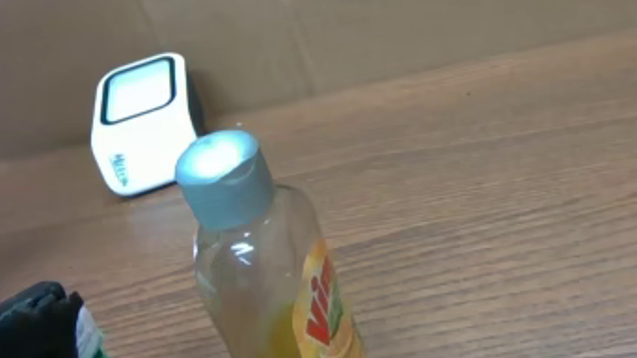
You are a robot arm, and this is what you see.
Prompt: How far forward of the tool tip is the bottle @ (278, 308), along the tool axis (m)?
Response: approximately 0.097m

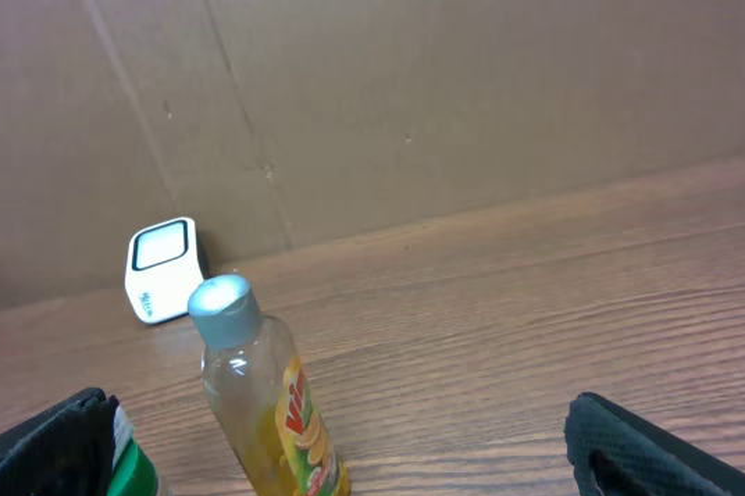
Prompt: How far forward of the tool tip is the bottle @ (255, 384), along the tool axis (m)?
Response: approximately 0.099m

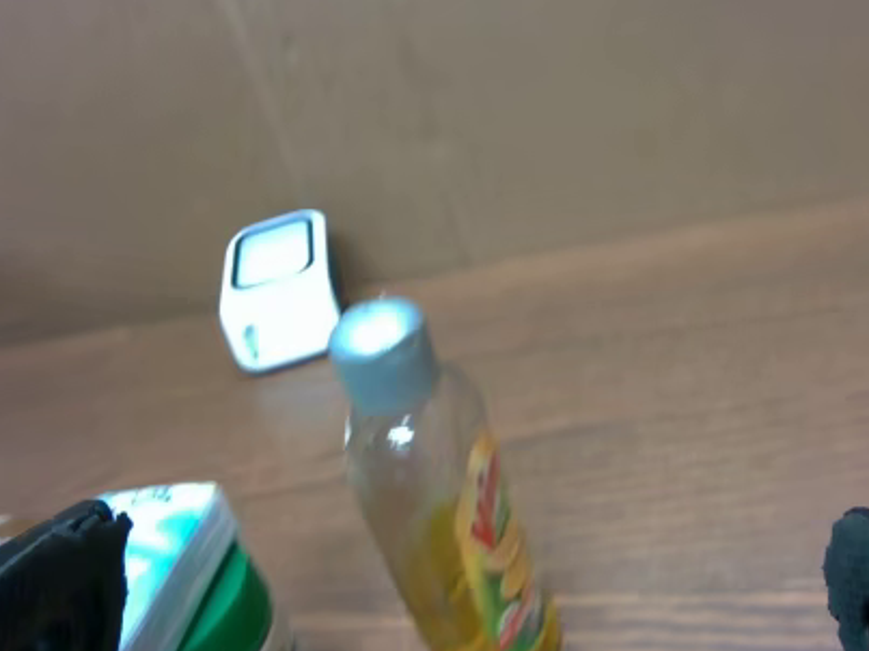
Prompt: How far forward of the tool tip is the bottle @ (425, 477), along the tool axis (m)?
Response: approximately 0.104m

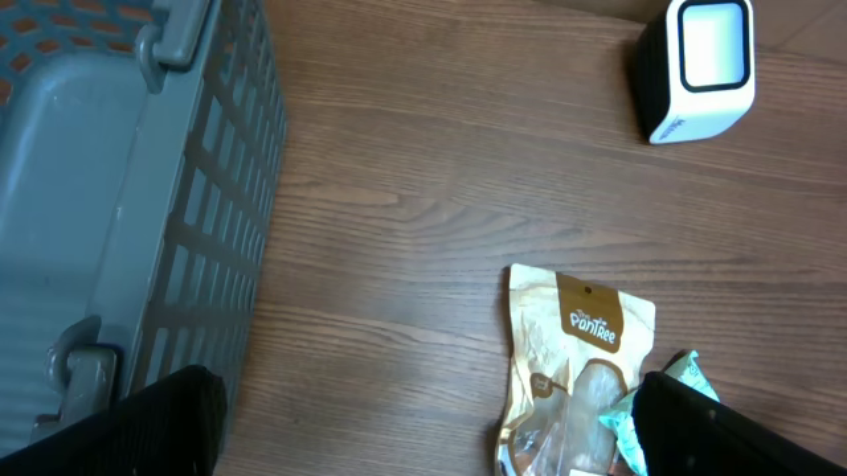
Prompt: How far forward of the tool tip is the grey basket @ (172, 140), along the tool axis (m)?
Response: approximately 0.076m

